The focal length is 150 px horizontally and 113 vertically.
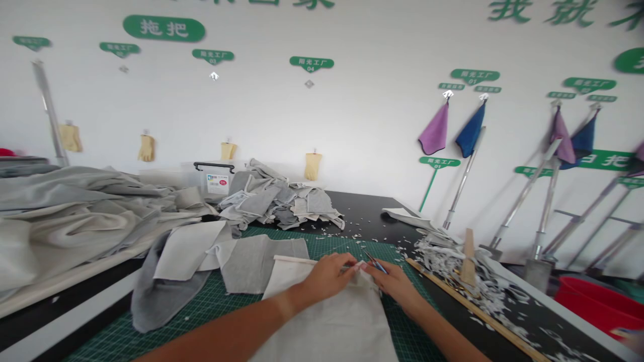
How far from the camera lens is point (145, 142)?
5.144 ft

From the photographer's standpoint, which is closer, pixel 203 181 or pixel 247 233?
pixel 247 233

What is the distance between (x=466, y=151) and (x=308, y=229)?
146.0cm

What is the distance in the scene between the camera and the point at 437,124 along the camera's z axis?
45.82 inches

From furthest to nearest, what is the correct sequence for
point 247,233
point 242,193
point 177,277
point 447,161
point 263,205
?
1. point 447,161
2. point 242,193
3. point 263,205
4. point 247,233
5. point 177,277

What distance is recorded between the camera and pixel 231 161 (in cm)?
137.1

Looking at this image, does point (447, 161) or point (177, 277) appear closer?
point (177, 277)

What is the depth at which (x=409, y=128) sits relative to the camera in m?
1.189

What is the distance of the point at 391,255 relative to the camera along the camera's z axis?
526 millimetres

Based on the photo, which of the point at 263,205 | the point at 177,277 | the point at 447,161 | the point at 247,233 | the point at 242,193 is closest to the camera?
the point at 177,277

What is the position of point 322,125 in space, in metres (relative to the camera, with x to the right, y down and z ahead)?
(0.034, -0.576, 1.242)

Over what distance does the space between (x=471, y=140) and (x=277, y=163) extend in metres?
1.587

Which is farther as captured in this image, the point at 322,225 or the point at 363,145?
the point at 363,145

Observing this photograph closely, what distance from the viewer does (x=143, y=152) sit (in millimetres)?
1644

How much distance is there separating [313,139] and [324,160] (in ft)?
0.773

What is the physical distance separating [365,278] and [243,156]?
1402 mm

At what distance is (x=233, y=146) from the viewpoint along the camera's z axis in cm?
138.5

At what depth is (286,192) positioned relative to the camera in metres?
0.772

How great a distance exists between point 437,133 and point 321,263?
1418 millimetres

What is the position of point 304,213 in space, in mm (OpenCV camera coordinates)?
(-67, 206, 720)

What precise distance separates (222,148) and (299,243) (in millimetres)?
1367

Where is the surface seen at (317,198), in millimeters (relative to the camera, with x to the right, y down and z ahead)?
(-5, 123, 766)

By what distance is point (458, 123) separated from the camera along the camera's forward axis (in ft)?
3.799
